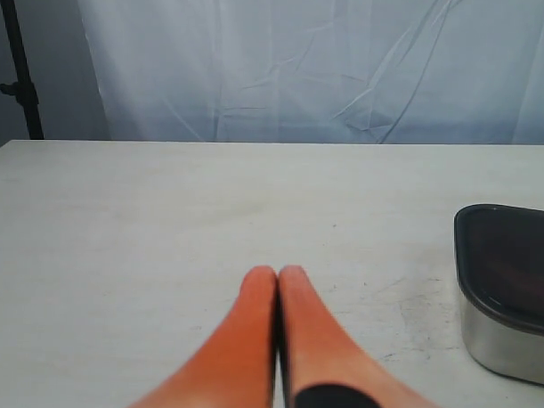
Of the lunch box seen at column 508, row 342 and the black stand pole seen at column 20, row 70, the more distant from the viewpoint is the black stand pole.
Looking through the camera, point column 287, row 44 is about 69.2 centimetres away.
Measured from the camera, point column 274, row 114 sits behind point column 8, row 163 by 11.5 centimetres.
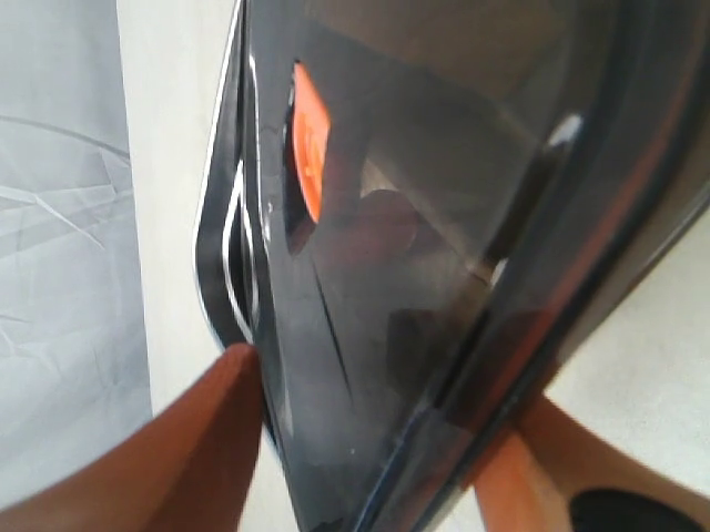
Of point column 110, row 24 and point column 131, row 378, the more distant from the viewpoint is point column 131, row 378.
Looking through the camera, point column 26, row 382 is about 59.4 centimetres away.
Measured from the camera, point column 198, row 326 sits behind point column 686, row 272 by 30.5 centimetres.
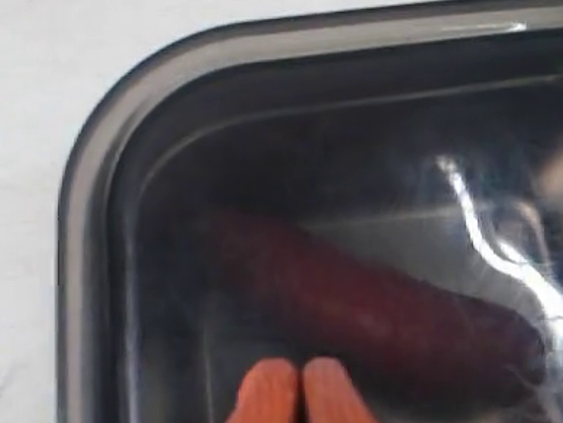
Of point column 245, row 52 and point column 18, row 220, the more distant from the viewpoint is point column 18, row 220.
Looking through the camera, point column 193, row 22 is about 22.5 centimetres away.
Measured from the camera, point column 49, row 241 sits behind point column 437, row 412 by 3.0 centimetres.
